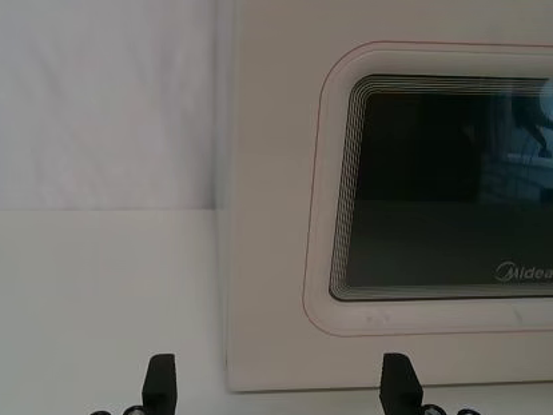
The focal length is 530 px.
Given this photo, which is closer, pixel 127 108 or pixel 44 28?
pixel 44 28

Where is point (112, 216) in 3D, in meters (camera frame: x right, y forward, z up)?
(-0.168, 0.537, -0.010)

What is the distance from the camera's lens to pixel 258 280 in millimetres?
281

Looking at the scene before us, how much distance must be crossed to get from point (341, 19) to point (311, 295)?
0.14 m

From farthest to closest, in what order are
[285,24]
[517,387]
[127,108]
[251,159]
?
[127,108] → [517,387] → [251,159] → [285,24]

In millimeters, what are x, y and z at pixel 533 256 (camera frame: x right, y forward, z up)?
(142, 300, -27)

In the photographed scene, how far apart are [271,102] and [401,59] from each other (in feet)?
0.20

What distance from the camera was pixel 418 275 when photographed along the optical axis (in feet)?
0.97

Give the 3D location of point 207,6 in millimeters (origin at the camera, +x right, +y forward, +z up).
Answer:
(-64, 484, 188)

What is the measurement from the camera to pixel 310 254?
10.95 inches

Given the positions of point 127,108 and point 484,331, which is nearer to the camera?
point 484,331

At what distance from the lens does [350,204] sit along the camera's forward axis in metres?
0.27

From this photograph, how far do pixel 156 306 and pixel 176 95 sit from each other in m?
0.21

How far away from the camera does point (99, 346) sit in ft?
1.20

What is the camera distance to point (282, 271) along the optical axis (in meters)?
0.28

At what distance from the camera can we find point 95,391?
328mm

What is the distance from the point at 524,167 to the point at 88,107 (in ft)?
1.29

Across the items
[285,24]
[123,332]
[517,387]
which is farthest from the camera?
[123,332]

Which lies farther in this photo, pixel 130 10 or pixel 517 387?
pixel 130 10

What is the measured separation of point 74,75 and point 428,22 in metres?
0.37

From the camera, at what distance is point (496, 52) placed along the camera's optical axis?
240mm

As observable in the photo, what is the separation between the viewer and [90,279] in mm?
434

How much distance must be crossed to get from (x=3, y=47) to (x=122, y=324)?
0.28 metres
